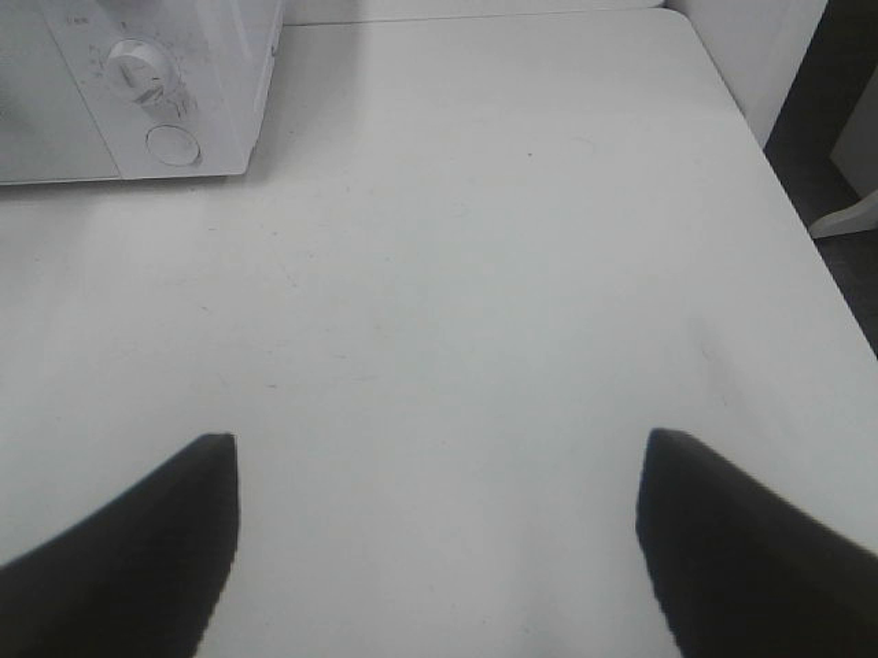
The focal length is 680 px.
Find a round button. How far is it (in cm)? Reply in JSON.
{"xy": [172, 144], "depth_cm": 48.9}
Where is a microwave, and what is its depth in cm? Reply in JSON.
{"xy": [129, 89], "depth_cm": 43.7}
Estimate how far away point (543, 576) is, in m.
0.34
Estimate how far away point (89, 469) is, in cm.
38.0
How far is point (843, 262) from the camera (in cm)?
132.3
